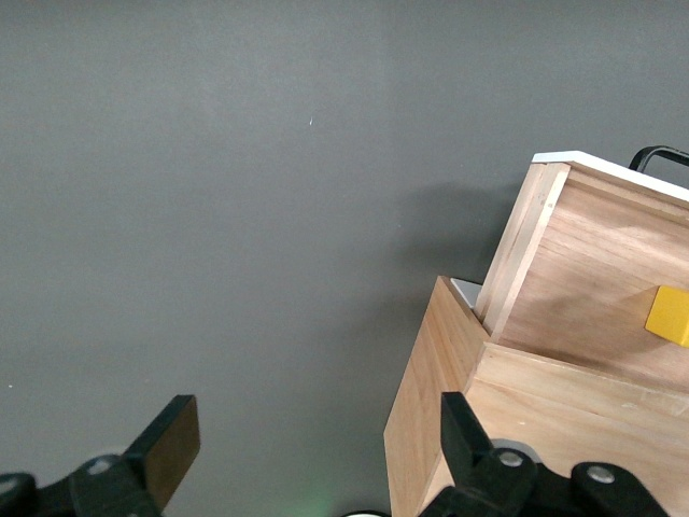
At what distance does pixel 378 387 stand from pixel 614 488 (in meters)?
0.525

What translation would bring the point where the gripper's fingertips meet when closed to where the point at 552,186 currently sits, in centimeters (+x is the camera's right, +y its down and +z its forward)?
(18.6, -12.8, 19.2)

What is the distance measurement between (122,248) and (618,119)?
0.646 meters

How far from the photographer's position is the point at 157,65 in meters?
0.490

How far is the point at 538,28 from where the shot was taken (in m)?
0.472

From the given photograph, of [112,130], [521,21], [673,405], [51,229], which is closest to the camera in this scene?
[673,405]

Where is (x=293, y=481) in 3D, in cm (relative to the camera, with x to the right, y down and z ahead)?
(-8.5, 34.2, 64.9)

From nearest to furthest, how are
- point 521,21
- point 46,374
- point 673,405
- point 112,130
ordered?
point 673,405, point 521,21, point 112,130, point 46,374

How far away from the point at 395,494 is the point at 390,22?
0.549 m

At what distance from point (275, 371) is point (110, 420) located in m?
0.269

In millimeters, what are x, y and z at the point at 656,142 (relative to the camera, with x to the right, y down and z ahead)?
(375, -147, 503)

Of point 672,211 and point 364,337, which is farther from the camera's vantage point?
point 364,337

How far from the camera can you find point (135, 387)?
0.608 meters

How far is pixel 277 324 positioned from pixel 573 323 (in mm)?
363

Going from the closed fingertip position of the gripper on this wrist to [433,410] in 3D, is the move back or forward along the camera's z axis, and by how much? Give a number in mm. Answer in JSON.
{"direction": "forward", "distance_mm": 267}

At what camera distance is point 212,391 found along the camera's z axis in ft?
1.992

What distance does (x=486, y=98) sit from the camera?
1.619 feet

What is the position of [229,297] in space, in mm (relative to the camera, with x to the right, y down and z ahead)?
(-160, 47, 567)

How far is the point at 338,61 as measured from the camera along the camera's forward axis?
486 millimetres

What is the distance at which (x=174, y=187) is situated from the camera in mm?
528

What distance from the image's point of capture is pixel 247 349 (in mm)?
588

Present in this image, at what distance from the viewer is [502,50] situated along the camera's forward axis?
1.572 ft

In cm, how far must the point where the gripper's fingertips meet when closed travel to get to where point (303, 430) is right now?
49.8

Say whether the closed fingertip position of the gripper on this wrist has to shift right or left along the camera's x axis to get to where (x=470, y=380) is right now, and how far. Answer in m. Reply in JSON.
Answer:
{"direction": "right", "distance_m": 0.117}

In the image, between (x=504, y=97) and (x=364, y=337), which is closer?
(x=504, y=97)

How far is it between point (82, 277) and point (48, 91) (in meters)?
0.236

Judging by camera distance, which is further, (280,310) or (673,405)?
(280,310)
